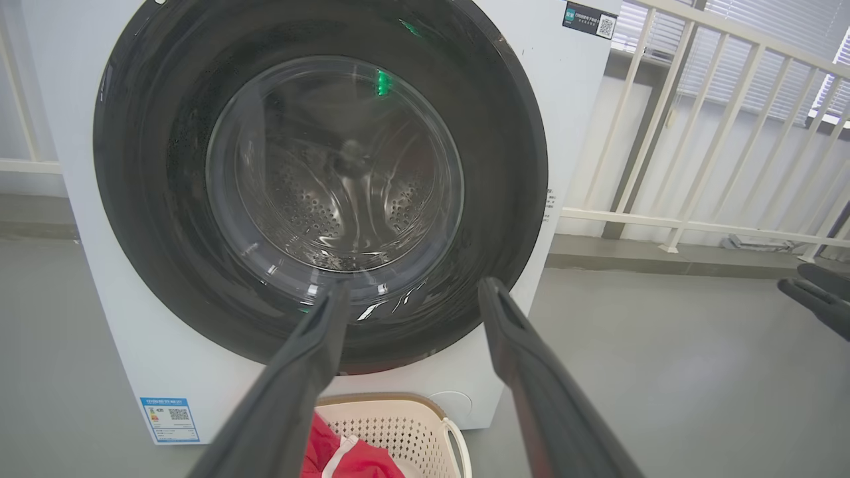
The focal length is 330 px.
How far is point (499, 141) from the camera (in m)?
0.353
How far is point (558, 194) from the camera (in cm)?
42.8
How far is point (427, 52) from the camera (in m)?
0.315
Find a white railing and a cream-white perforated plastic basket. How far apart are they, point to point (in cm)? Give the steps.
White railing: pixel (783, 220), depth: about 161.7 cm
Cream-white perforated plastic basket: pixel (400, 422), depth: about 52.3 cm
Difference in the image plane: about 195.3 cm
Depth difference = 161.7 - 52.3 = 109.4 cm
Total distance = sqrt(difference in the image plane^2 + depth difference^2) = sqrt(195.3^2 + 109.4^2) = 223.9 cm
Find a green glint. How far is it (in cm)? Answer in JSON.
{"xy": [385, 81], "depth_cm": 34.0}
